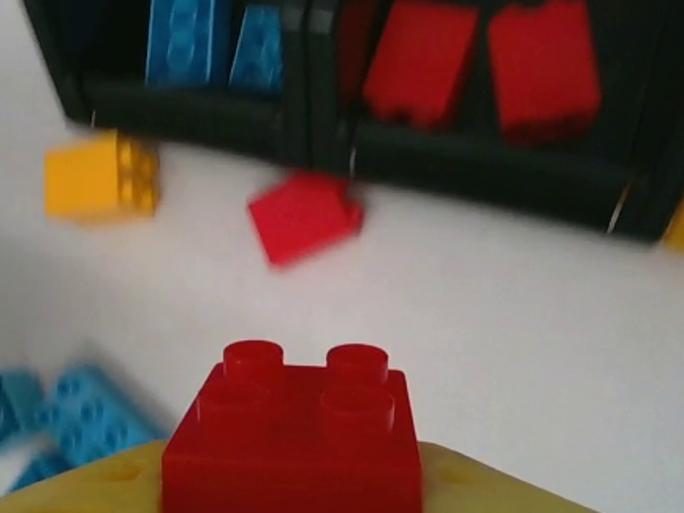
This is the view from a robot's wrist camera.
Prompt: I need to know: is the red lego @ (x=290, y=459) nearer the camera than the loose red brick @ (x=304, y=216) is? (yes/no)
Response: yes

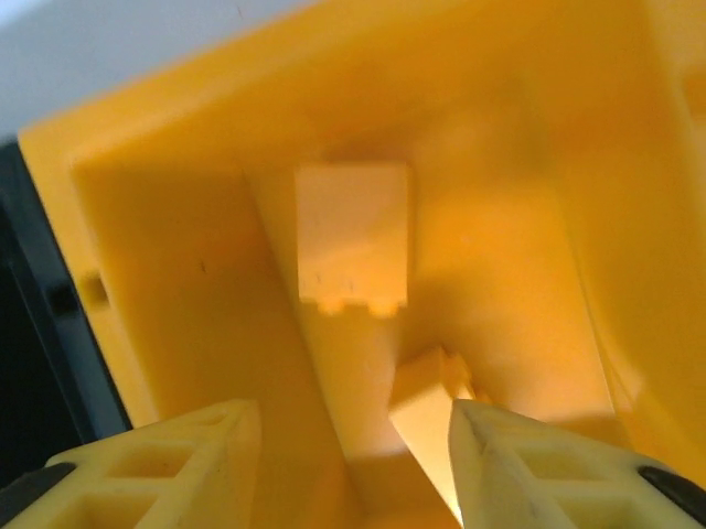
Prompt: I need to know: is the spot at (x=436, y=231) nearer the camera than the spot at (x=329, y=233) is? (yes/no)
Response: no

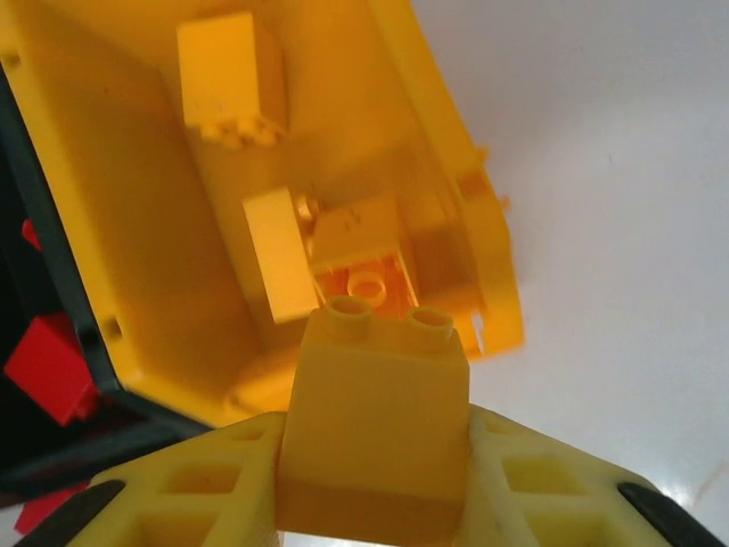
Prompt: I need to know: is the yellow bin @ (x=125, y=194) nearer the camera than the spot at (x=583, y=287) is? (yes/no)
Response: yes

